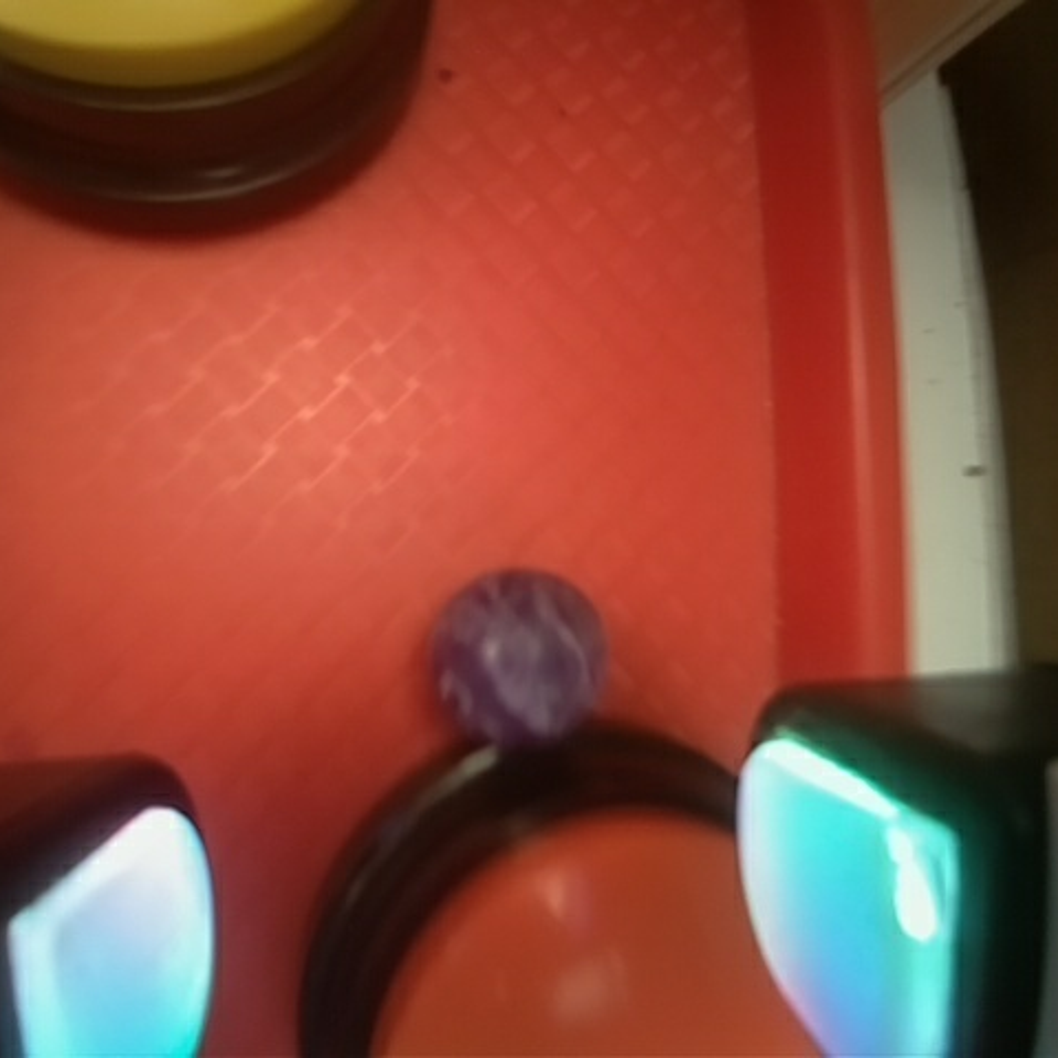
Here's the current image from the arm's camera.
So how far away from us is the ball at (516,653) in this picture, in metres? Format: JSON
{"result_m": 0.099}
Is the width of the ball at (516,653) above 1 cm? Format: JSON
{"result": true}
